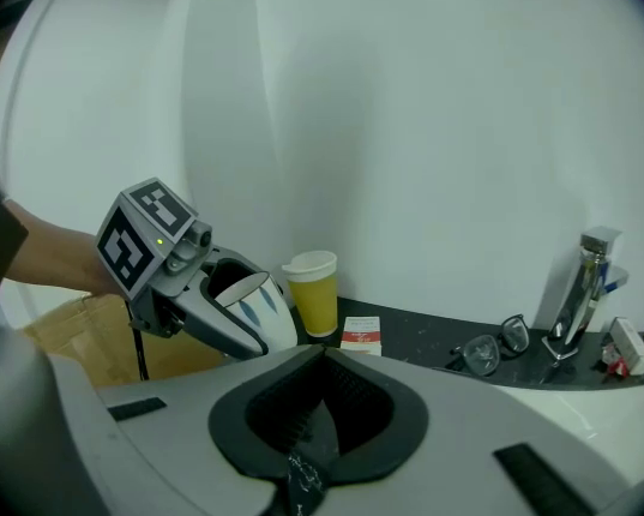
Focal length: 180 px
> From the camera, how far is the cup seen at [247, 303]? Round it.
The depth of the cup seen at [247, 303] is 16 centimetres.
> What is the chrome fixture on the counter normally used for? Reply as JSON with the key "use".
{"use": "supplying running water at a sink"}
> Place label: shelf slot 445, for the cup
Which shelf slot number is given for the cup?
Slot 445
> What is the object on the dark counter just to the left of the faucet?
It is a pair of glasses with dark frames.
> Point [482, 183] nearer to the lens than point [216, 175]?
yes
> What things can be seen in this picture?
There is a hand-held gripper with black and white markers, a person's arm, a white cup with blue leaf shapes, a yellow cup with a white lid, a small red and white box, glasses, a faucet and a cardboard box.
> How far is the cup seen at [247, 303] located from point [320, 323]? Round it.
The actual distance between the cup seen at [247, 303] and point [320, 323] is close to 15 centimetres.
